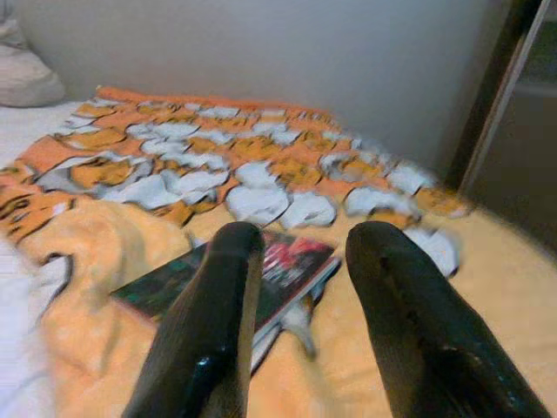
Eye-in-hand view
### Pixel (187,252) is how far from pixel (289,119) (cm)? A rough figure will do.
76 centimetres.

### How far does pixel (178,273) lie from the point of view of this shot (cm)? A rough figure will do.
36 centimetres.

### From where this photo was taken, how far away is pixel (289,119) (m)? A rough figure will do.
1.07 metres.

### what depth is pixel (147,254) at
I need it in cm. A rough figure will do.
38 centimetres.

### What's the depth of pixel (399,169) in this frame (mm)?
764 millimetres.

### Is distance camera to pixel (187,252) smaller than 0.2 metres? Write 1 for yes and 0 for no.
0

